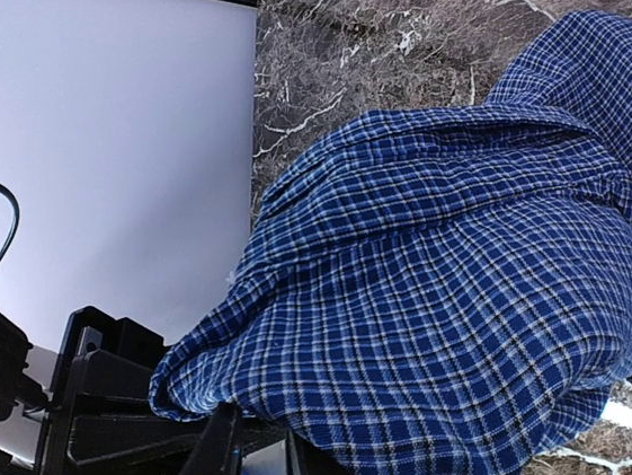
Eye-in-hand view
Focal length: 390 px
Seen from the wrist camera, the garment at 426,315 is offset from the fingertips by 4.8 centimetres to the right.
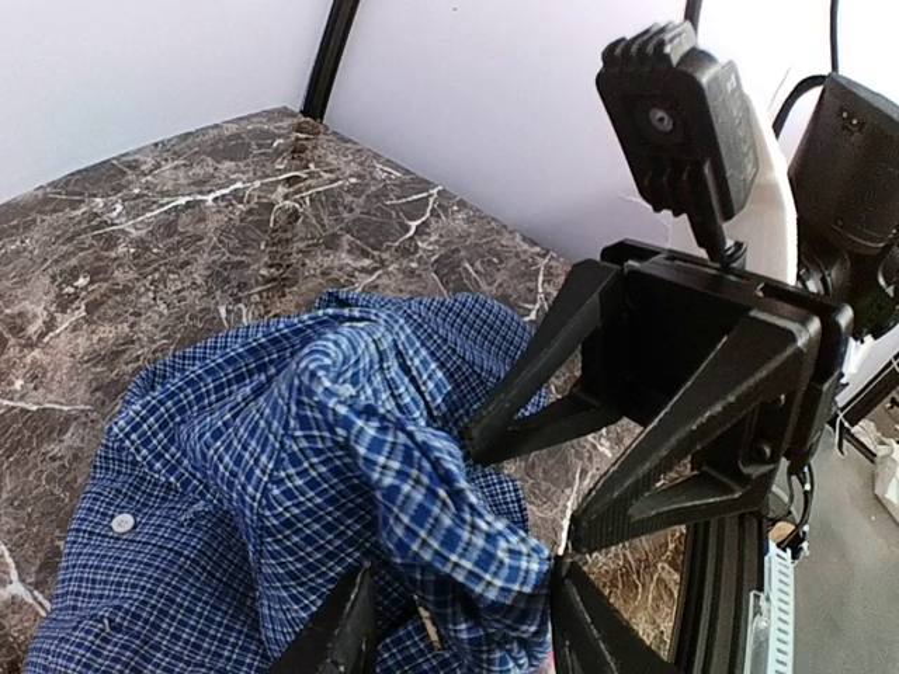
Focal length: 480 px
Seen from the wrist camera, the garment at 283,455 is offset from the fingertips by 5.4 centimetres to the left.
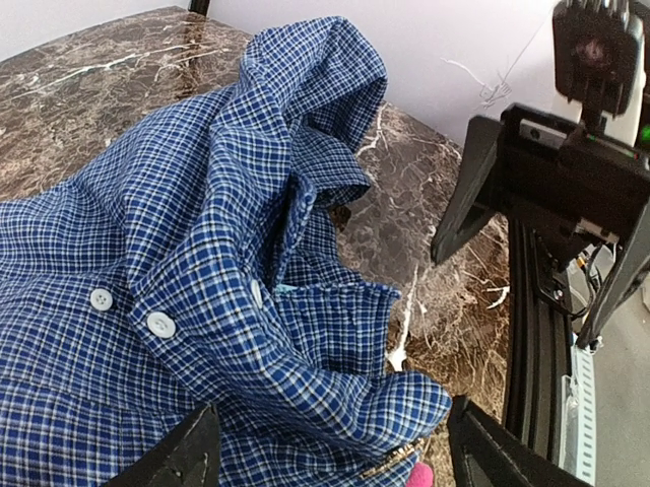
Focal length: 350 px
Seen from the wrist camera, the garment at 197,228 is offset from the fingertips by 4.8 centimetres to the left.
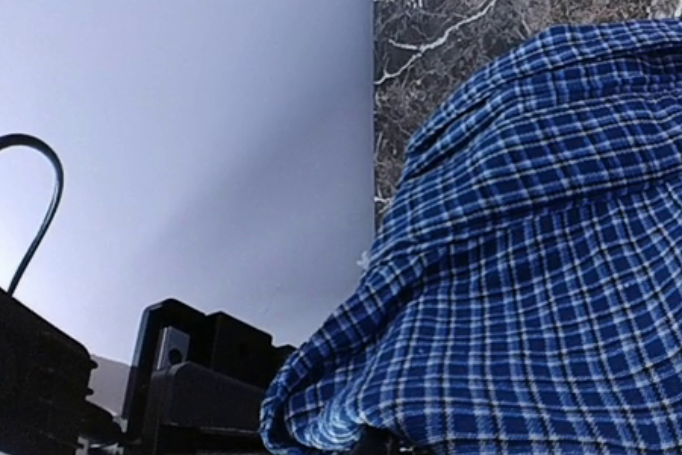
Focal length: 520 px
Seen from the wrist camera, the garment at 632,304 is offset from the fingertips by 4.6 centimetres to the right.
